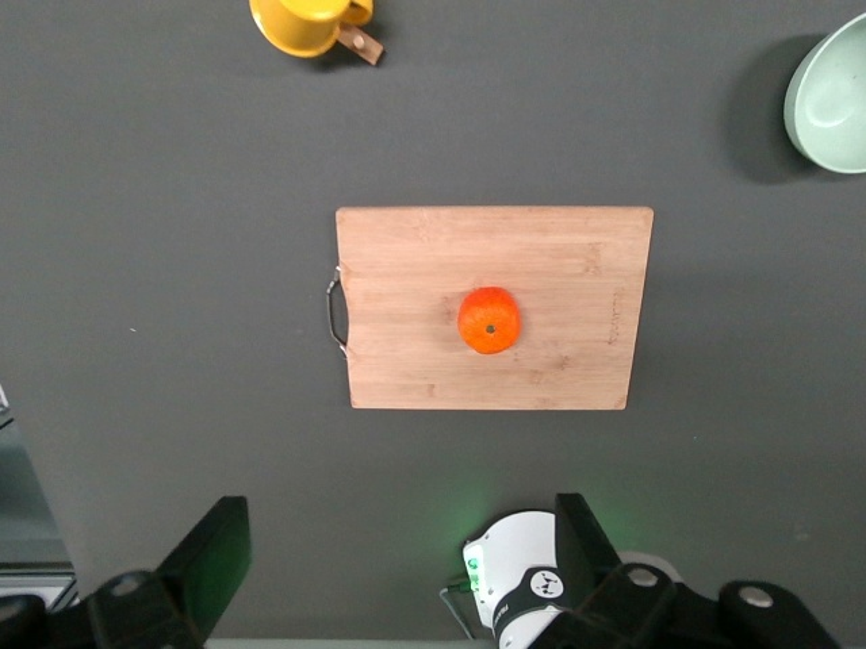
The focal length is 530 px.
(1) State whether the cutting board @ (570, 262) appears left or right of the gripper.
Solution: Right
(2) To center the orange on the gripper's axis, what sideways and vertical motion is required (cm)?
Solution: Right: 6.2 centimetres, then up: 4.2 centimetres
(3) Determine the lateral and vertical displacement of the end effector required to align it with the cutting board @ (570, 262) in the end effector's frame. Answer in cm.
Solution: Right: 15.2 centimetres, then up: 9.9 centimetres
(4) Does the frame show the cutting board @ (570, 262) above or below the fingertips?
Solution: Above
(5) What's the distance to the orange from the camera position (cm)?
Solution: Approximately 53.0 centimetres
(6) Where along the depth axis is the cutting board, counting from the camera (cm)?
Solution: Approximately 56.2 centimetres
